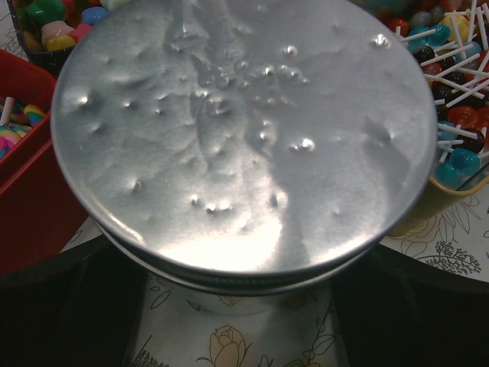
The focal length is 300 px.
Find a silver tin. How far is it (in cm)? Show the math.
Location: (247, 141)
Edge pixels: (55, 147), (435, 147)
Apparent span = 435 - 55 = 380 px
True span ≈ 7.4 cm
Distance from the camera = focal length · true span / apparent span = 300 · 7.4 / 380 = 5.8 cm
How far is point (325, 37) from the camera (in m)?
0.073
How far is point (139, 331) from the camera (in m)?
0.131
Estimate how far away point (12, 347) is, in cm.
6.1
